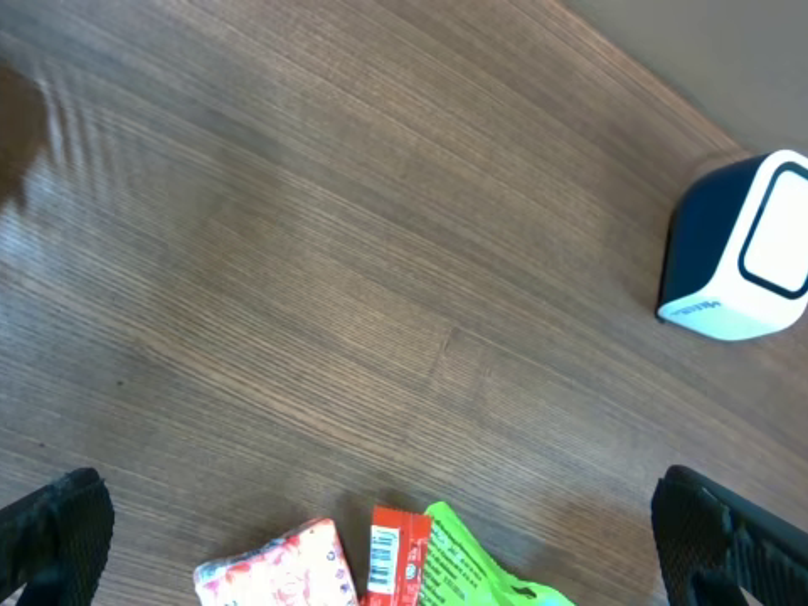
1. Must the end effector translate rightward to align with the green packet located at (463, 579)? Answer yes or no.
yes
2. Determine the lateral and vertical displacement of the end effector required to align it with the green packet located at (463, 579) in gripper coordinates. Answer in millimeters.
right by 45 millimeters; down by 209 millimeters
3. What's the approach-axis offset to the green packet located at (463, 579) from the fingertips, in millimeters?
142 millimeters
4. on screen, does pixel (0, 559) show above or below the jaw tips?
below
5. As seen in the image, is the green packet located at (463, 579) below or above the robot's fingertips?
below
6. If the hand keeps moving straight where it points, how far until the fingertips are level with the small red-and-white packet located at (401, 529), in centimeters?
14.8 centimeters
